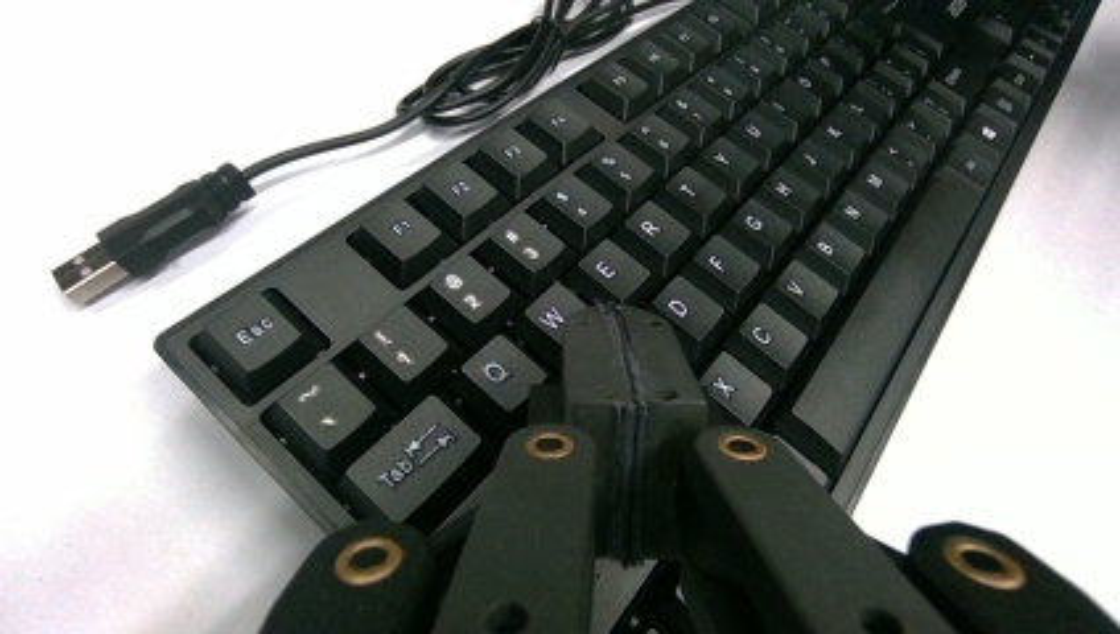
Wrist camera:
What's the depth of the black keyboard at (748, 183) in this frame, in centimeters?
That's 16.5cm.
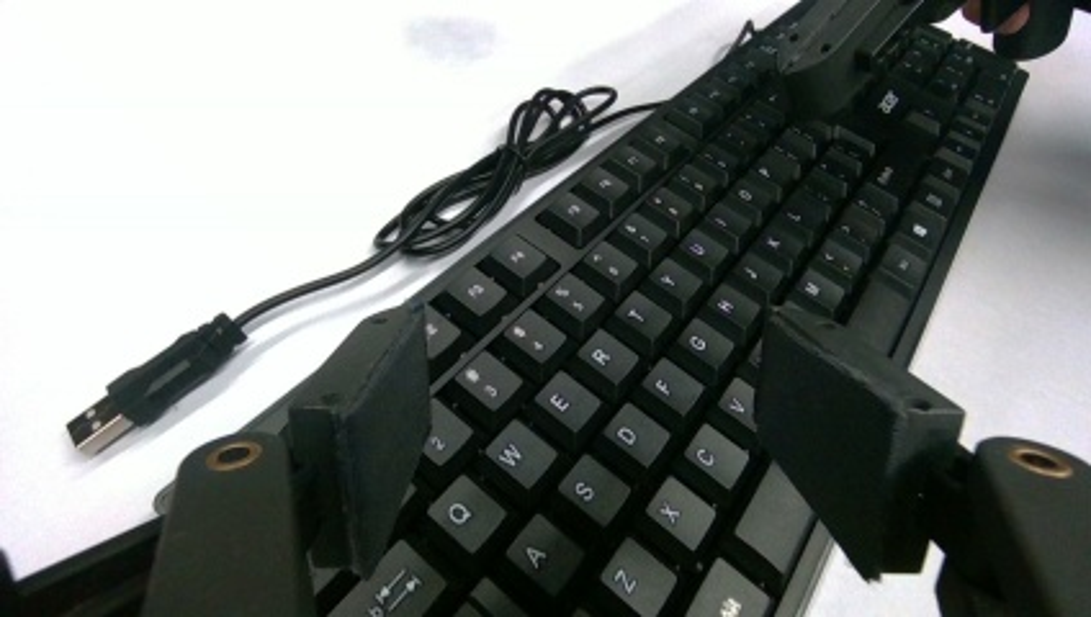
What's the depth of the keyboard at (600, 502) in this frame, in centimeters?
That's 13.2cm.
